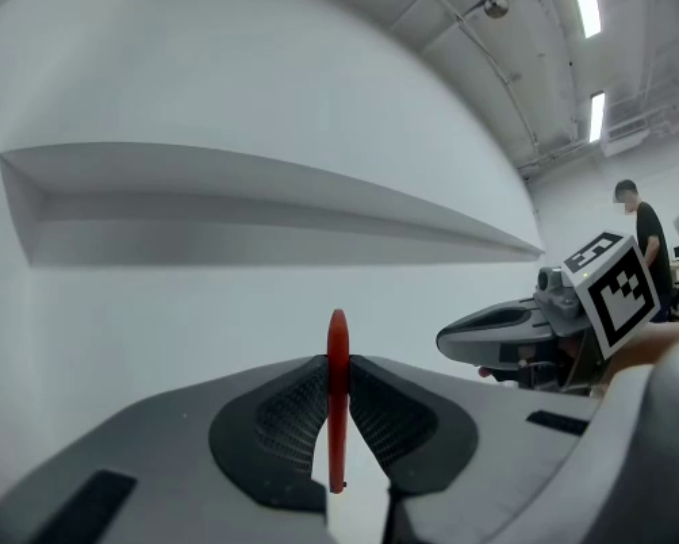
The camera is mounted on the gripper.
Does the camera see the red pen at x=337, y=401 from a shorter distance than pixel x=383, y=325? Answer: yes
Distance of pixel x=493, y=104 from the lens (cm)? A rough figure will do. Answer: It's 149 cm away.
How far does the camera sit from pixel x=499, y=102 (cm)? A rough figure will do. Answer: That's 143 cm.
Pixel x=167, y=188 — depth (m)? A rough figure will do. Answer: 0.30 m or so.
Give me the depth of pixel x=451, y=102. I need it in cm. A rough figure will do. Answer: Pixel x=451, y=102 sits about 106 cm away.
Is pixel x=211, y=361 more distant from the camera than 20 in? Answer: no
